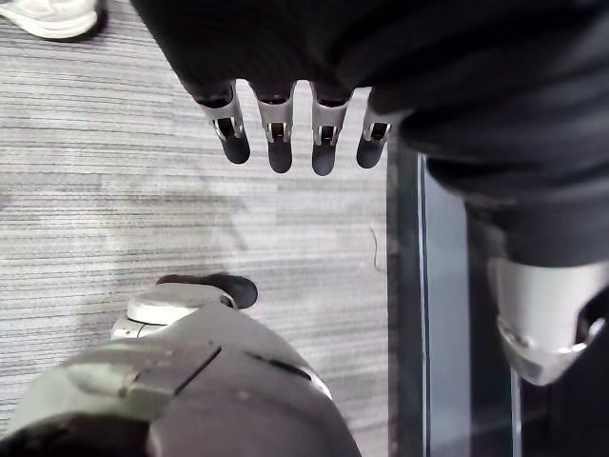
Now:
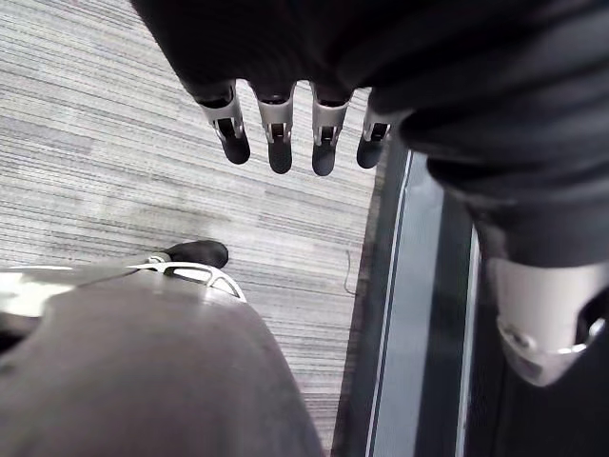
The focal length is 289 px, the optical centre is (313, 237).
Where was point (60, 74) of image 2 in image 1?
[51, 117]
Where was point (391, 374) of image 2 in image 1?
[437, 346]
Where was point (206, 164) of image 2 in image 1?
[213, 173]
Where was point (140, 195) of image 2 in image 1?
[159, 219]
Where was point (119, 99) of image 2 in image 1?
[114, 128]
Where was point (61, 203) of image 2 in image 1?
[88, 243]
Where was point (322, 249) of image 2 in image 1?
[345, 234]
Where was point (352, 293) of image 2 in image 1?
[383, 271]
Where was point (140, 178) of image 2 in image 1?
[154, 202]
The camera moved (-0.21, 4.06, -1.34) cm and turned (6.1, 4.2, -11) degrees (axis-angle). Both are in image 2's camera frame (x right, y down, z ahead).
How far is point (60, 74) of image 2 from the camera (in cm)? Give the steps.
Match in image 1: (51, 117)
Lens distortion: small
Corrected for the turn = (51, 117) rotated by (-6.1, -4.2, 11) degrees = (50, 95)
Parallax in y = 95 - 74 = 21 px
Pixels from centre = 95 - 237 = -142 px
Depth = (focal length × move down - pixels from centre × move ahead) / parallax = (289 × 4.06 - (-142) × (-1.34)) / 21 = (1173.34 - 190.28) / 21 = 983.06 / 21 = 46.8 cm
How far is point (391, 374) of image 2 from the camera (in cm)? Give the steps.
Match in image 1: (437, 346)
Lens distortion: small
Corrected for the turn = (437, 346) rotated by (-6.1, -4.2, 11) degrees = (392, 400)
Parallax in y = 400 - 374 = 26 px
Pixels from centre = 400 - 237 = 163 px
Depth = (focal length × move down - pixels from centre × move ahead) / parallax = (289 × 4.06 - 163 × (-1.34)) / 26 = (1173.34 - (-218.42)) / 26 = 1391.76 / 26 = 53.5 cm
